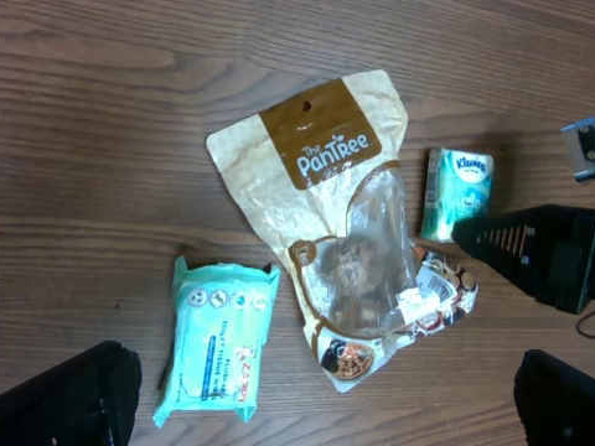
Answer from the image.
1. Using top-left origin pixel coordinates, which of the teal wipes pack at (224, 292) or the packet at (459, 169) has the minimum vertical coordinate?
the packet
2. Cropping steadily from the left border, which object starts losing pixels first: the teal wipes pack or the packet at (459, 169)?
the teal wipes pack
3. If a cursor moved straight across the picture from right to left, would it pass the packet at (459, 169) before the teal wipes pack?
yes
